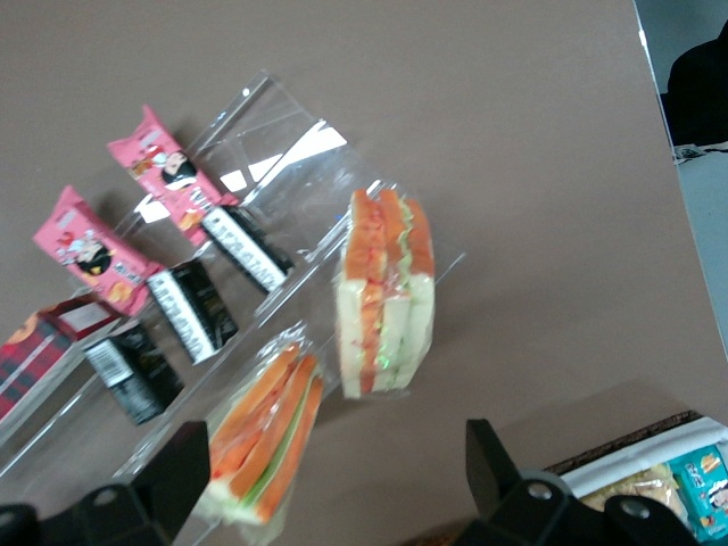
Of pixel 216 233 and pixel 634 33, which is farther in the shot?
pixel 634 33

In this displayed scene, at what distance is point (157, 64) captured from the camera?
1.443ft

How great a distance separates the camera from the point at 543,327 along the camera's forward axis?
0.487m

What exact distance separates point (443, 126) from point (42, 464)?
56.7cm

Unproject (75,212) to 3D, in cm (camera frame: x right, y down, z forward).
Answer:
(-26.4, -5.5, 39.0)

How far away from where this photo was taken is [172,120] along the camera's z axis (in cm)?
44.7

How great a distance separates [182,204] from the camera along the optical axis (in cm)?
39.3

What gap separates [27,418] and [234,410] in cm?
35.1

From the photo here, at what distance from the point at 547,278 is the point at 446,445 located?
0.221m

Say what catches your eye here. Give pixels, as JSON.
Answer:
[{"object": "clear acrylic display steps", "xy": [262, 149]}]

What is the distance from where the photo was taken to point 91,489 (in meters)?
0.483

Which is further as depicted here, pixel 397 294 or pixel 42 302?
pixel 42 302

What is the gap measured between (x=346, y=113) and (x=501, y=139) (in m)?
0.165

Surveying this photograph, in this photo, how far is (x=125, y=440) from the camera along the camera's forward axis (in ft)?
1.561

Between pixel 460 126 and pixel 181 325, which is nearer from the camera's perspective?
pixel 181 325

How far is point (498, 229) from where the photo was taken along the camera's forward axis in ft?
1.549

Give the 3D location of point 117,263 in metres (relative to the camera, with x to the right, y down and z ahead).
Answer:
(-0.229, -0.010, 0.397)

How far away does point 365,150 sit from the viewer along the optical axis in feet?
1.500
